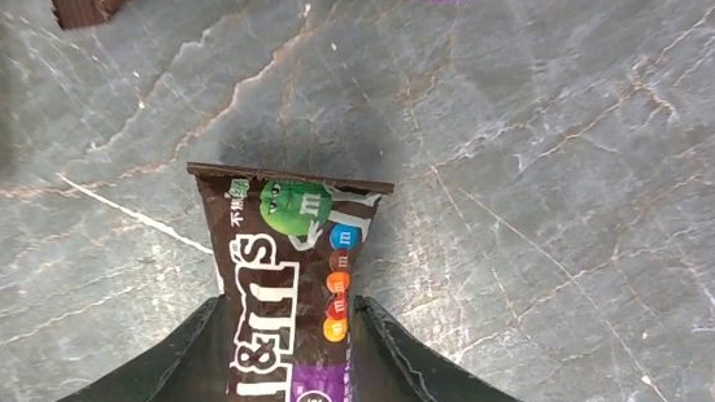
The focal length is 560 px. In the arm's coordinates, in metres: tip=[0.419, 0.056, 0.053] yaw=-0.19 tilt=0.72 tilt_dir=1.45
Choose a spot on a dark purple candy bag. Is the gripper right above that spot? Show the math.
Dark purple candy bag: pixel (293, 231)
Spot straight below the gripper: (295, 287)
Gap right in the picture ≈ -0.001 m
Gap up in the picture ≈ 0.017 m
Picture right, in the arm's axes = (cos(yaw), sin(yaw)) = (cos(-0.19), sin(-0.19)) = (0.982, -0.189)
Picture up, in the arm's axes = (-sin(yaw), cos(yaw)) = (0.189, 0.982)
Move = gap right × picture right + gap up × picture up = -0.001 × (0.982, -0.189) + 0.017 × (0.189, 0.982) = (0.002, 0.017) m
Target = tip + move = (0.419, 0.056) + (0.002, 0.017) = (0.421, 0.073) m
Length of the move = √(0.002² + 0.017²) = 0.017 m
Lined up (within 0.02 m)? 0.017 < 0.02, so yes
